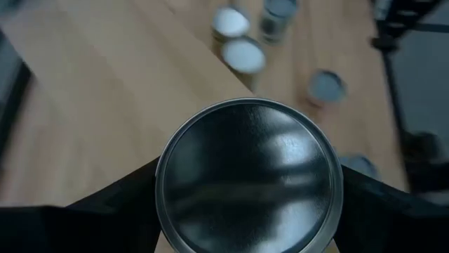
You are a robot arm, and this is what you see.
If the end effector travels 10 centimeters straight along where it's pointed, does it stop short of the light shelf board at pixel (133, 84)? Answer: Yep
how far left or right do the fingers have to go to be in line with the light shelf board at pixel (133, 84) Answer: 12.6 centimeters left.
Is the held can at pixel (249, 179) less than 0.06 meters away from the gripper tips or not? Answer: Yep
